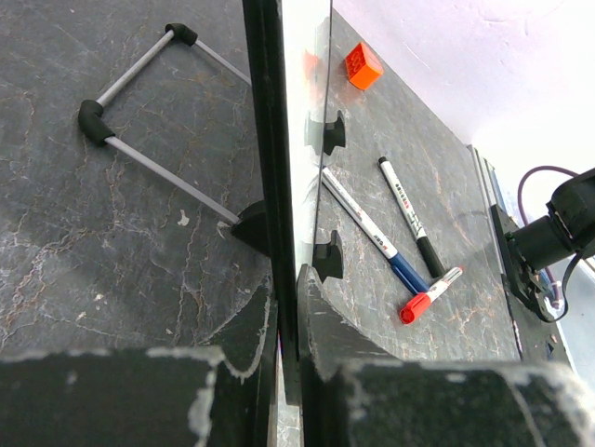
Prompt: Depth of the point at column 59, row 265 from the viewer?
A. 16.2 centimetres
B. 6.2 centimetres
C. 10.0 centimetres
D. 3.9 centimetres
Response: A.

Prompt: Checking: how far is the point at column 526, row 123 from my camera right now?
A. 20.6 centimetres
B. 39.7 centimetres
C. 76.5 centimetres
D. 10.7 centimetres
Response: C.

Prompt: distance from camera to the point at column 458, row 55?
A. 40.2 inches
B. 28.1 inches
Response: B.

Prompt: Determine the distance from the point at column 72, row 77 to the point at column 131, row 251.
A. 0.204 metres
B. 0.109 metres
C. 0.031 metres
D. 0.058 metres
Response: B.

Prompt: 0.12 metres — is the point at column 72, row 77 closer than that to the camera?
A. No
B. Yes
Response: A.

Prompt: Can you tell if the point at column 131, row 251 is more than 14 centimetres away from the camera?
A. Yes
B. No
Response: A.

